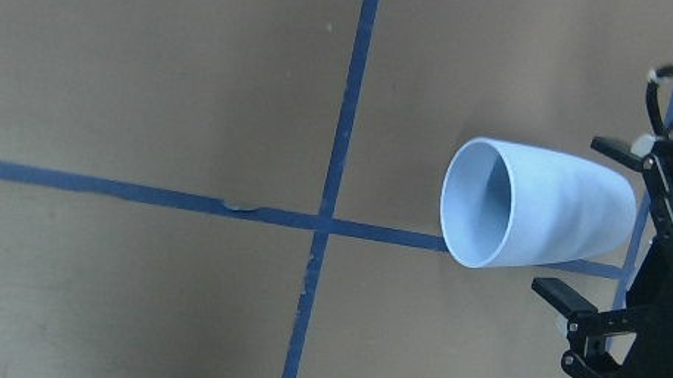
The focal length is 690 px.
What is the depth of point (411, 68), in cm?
42.0
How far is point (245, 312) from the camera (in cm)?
41.5
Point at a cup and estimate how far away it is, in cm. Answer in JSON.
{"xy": [522, 205], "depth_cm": 38.6}
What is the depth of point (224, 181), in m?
0.396
